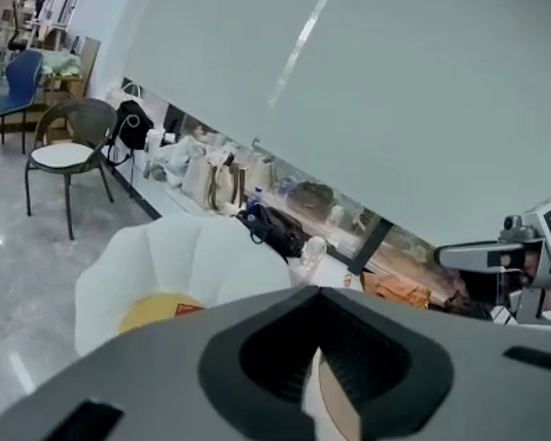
- 3D dist the spot at pixel (375, 233) to the spot at pixel (296, 262): 0.444 metres.
- which farther the spot at pixel (375, 233) or the spot at pixel (155, 314): The spot at pixel (375, 233).
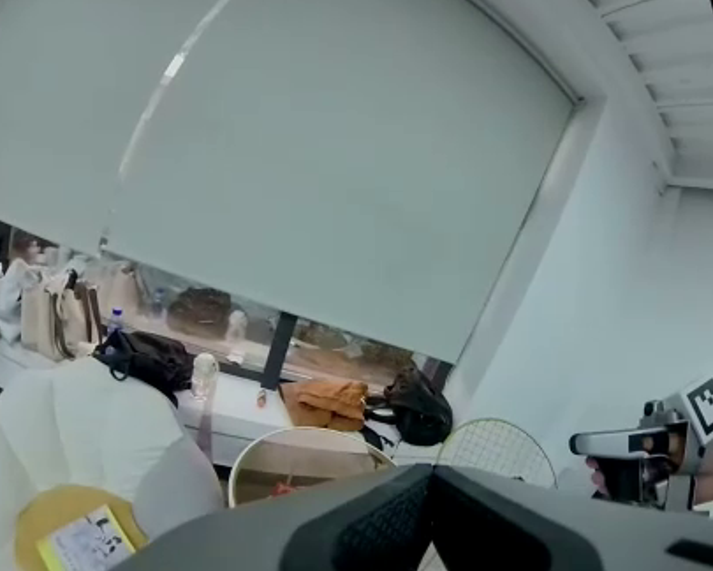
- 3D dist the spot at pixel (460, 330) to the spot at pixel (511, 286): 0.362 metres.
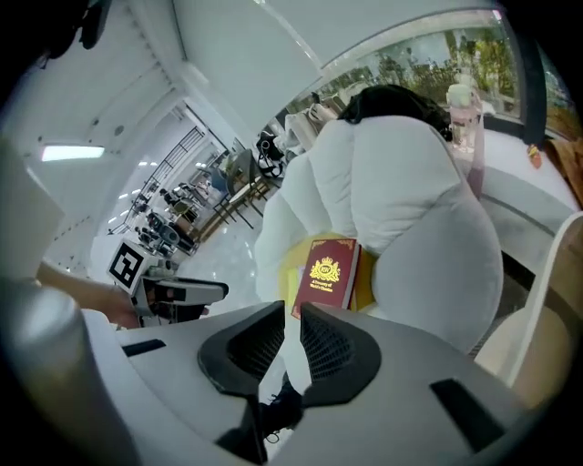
- 3D dist the spot at pixel (260, 141) to the spot at pixel (223, 274): 1.471 metres.
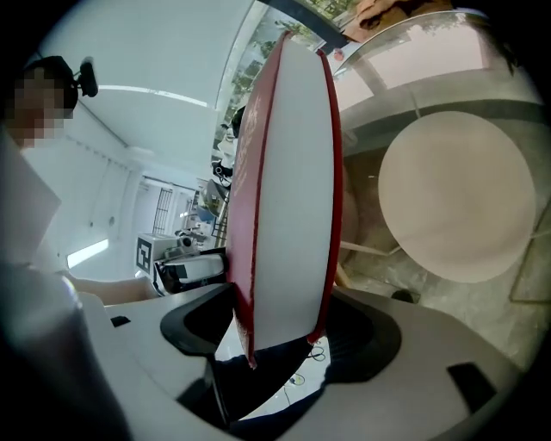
- 3D dist the spot at pixel (266, 137) to the spot at pixel (203, 126): 1.467 metres.
